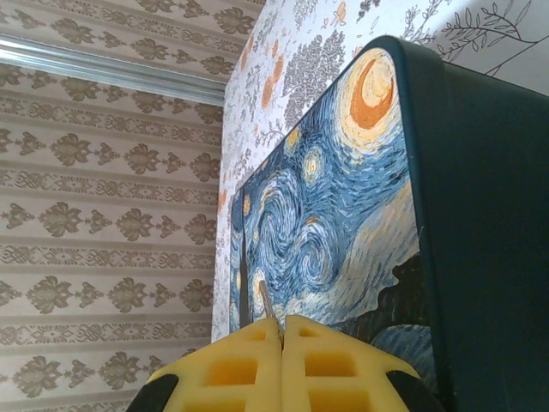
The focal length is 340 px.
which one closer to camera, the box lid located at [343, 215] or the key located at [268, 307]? box lid
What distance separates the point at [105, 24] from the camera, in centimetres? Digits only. 59.9
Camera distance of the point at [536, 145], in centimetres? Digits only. 9.5
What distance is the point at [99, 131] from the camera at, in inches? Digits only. 27.4
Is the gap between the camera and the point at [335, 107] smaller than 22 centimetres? Yep.
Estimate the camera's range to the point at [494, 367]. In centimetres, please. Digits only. 7.0
